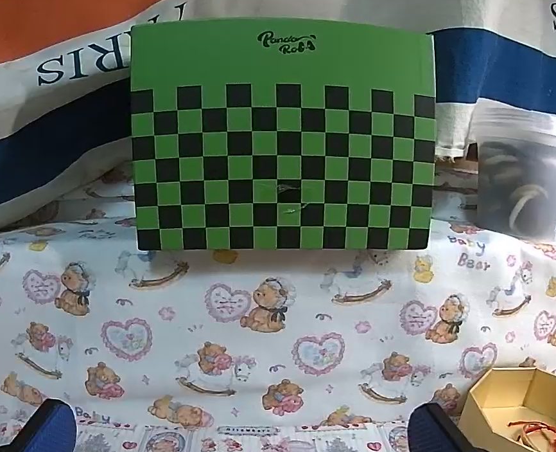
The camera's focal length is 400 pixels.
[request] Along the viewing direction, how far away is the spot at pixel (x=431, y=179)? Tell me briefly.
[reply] Estimated at 22.1 cm.
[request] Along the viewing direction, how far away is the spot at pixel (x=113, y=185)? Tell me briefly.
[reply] Estimated at 33.7 cm.
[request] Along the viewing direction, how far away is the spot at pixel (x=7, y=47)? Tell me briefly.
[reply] Estimated at 22.3 cm.
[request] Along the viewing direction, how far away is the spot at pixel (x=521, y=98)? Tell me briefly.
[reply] Estimated at 32.8 cm.
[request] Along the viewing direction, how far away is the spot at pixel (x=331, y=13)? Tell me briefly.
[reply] Estimated at 32.9 cm.
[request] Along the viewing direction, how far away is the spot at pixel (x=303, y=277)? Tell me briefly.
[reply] Estimated at 24.7 cm.
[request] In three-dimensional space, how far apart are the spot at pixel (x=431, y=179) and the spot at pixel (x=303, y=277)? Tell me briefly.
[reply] Around 10.0 cm.
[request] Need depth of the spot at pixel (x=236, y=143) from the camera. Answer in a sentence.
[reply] The depth is 20.8 cm.
